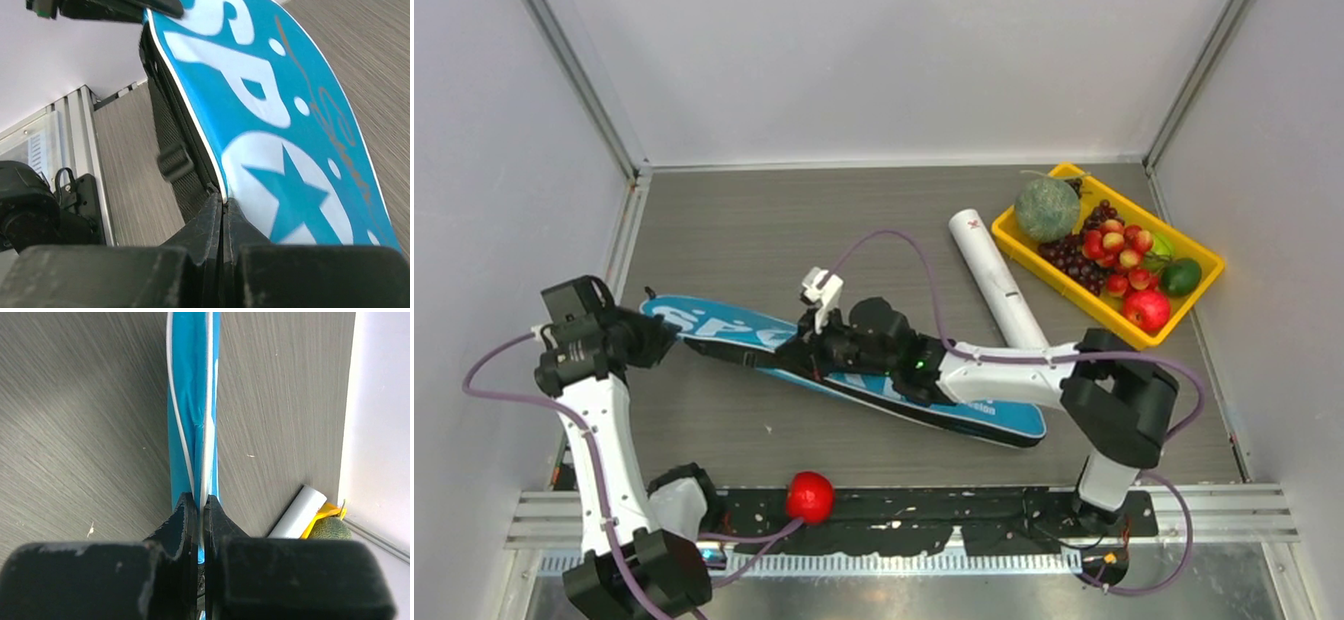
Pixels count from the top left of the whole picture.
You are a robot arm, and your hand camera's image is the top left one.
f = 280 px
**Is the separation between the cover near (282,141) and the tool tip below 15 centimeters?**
yes

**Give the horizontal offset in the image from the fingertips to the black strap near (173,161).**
1 inch left

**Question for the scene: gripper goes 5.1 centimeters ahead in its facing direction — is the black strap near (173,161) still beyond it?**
no

